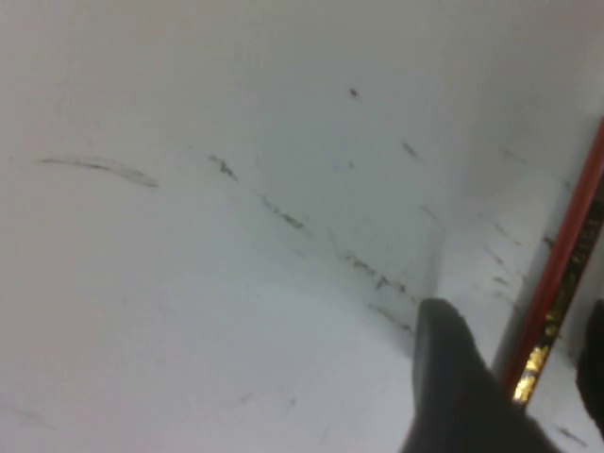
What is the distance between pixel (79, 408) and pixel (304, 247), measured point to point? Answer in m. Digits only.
0.073
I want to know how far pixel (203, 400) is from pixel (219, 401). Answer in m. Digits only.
0.004
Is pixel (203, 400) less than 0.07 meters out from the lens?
no
